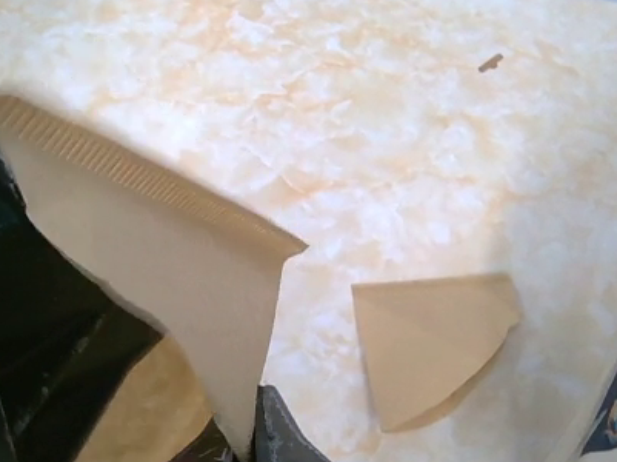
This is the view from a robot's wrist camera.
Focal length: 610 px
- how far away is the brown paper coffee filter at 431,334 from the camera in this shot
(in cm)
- In camera coordinates, the brown paper coffee filter at 431,334 has a depth of 41.1 cm.
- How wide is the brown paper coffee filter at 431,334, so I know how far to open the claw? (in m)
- The estimated width of the brown paper coffee filter at 431,334 is 0.090 m.
